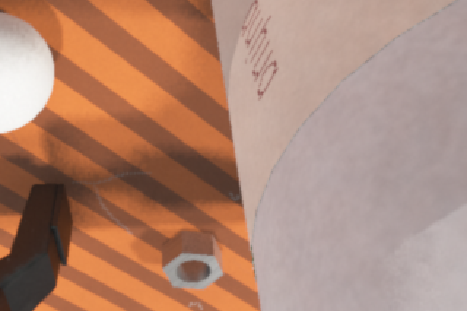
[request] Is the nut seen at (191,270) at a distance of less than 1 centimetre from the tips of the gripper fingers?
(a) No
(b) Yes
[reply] (a) No
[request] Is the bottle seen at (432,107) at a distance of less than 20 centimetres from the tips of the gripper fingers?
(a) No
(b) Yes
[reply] (b) Yes
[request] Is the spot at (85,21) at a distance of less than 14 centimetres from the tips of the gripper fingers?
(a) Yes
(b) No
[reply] (a) Yes
